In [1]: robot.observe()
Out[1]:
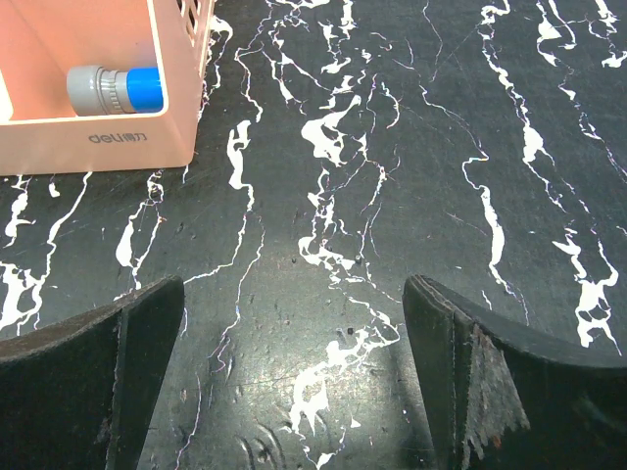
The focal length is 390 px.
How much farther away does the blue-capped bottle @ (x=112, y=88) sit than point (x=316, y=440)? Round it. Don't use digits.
six centimetres
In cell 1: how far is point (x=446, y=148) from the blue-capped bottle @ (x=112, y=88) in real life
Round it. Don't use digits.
twenty centimetres
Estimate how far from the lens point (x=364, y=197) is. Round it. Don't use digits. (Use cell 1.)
twenty-two centimetres
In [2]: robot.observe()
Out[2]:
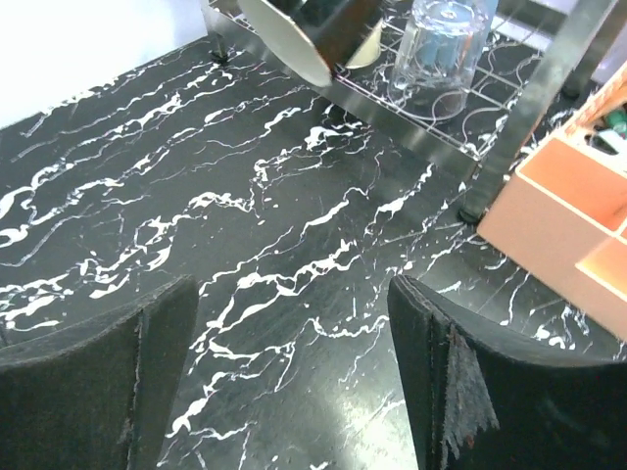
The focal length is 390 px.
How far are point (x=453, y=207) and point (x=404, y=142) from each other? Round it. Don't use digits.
eight centimetres
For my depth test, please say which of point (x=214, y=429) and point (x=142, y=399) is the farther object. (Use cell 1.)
point (x=214, y=429)
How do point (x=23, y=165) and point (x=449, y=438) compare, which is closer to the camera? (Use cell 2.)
point (x=449, y=438)
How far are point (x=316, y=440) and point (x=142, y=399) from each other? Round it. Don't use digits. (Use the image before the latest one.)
eight centimetres
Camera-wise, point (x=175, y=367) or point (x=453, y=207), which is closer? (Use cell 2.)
point (x=175, y=367)
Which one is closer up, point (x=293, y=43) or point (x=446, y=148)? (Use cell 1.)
point (x=446, y=148)
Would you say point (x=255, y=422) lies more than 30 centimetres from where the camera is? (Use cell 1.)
no
